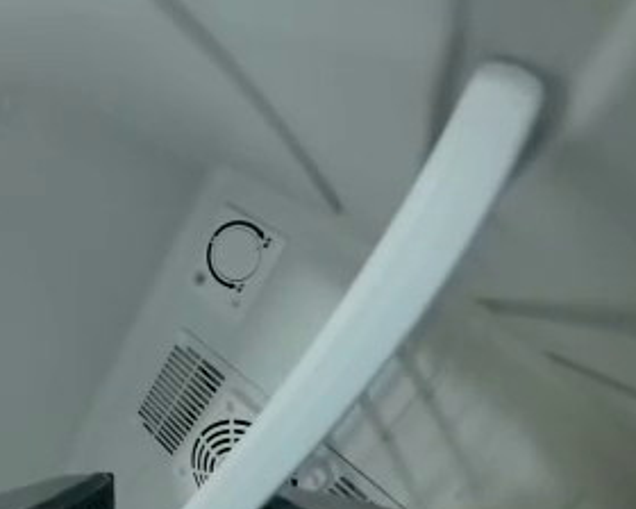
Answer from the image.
Give me the depth of pixel <344, 437>. No need to be exact. Roughly 9 in.
How far is pixel <432, 355> from me, looking through this camera? No need to be exact. That's 9 in.
What distance is pixel <482, 421> from the camera at? No need to be exact. 8 in or so.
Checking: how far is pixel <414, 412> from pixel <487, 430>? No need to be exact. Just about 2 in.
How far is it from pixel <344, 437> over to pixel <396, 487>? No need to be exact. Estimated: 2 in.
What is the direct line distance between pixel <373, 482> and pixel <432, 355>? No need to be exact. Around 4 in.
Is the camera more than 4 in away from pixel <414, 412>? (Y/N) Y
